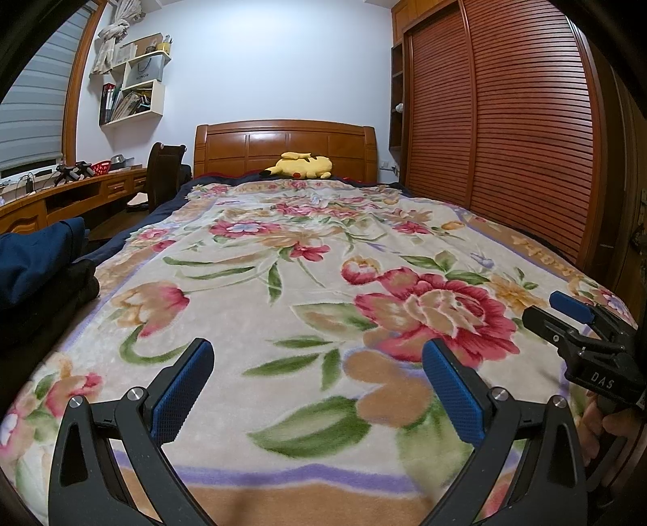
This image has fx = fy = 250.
### Looking at this photo, what's the depth of the slatted wardrobe doors located at [506, 134]?
Around 66.1 cm.

### Which sits further from the lens, the dark chair located at [164, 174] or the surface at [526, 202]?
I'd go with the dark chair located at [164, 174].

### Seen from the camera, which is farther off, the yellow plush located at [301, 166] or the surface at [438, 136]?
That would be the yellow plush located at [301, 166].

### Give the depth of the surface at [377, 462] relative to the camera.
The depth is 14.1 cm.

